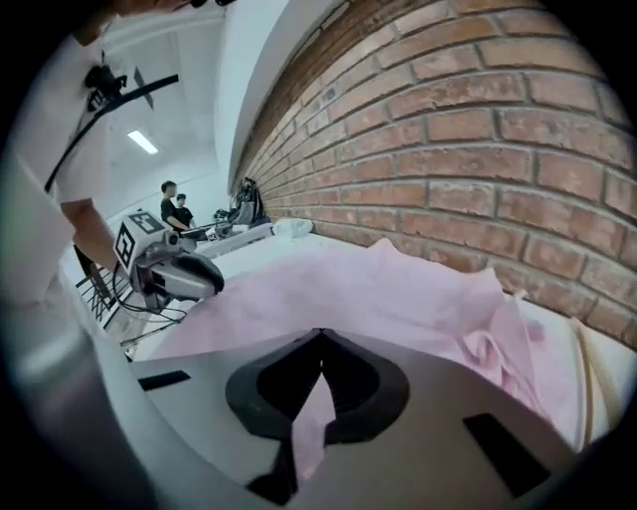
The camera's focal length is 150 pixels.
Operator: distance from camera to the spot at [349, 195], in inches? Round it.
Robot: About 15in from the camera.
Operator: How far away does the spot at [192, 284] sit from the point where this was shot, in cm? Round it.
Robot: The depth is 18cm.
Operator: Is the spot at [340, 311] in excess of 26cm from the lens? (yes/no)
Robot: no
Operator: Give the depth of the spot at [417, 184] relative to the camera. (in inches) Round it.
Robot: Its depth is about 9in.
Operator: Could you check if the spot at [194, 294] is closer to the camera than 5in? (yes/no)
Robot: no
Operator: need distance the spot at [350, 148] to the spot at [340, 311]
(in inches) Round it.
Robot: roughly 14in
